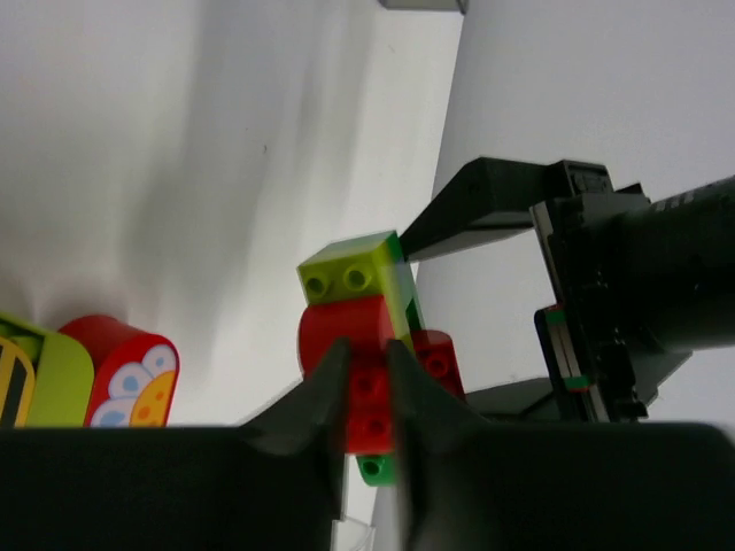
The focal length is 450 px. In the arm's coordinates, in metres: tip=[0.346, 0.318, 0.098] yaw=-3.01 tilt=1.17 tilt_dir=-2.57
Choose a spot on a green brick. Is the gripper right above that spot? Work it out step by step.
Green brick: pixel (376, 467)
Where the gripper would land: (358, 344)
Offset right in the picture ~ 0.005 m
Offset up in the picture ~ -0.061 m
Picture right, in the arm's axes = (cos(yaw), sin(yaw)) = (cos(-3.01), sin(-3.01)) = (-0.991, -0.131)
Picture up, in the arm's axes = (-sin(yaw), cos(yaw)) = (0.131, -0.991)
Move = offset right * picture right + offset up * picture up = 0.005 * (-0.991, -0.131) + (-0.061) * (0.131, -0.991) = (-0.013, 0.060) m
New position = tip + move = (0.346, 0.318) + (-0.013, 0.060) = (0.333, 0.378) m
Distance to move = sqrt((-0.013)**2 + 0.060**2) = 0.061 m
Lined up (within 0.02 m)? 0.061 >= 0.02, so no
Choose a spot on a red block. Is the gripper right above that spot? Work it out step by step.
Red block: pixel (432, 344)
Where the gripper would land: (358, 344)
Offset right in the picture ~ 0.041 m
Offset up in the picture ~ -0.022 m
Picture right, in the arm's axes = (cos(yaw), sin(yaw)) = (cos(-3.01), sin(-3.01)) = (-0.991, -0.131)
Picture up, in the arm's axes = (-sin(yaw), cos(yaw)) = (0.131, -0.991)
Move = offset right * picture right + offset up * picture up = 0.041 * (-0.991, -0.131) + (-0.022) * (0.131, -0.991) = (-0.044, 0.016) m
New position = tip + move = (0.346, 0.318) + (-0.044, 0.016) = (0.302, 0.334) m
Distance to move = sqrt((-0.044)**2 + 0.016**2) = 0.047 m
Lined up (within 0.02 m)? 0.047 >= 0.02, so no
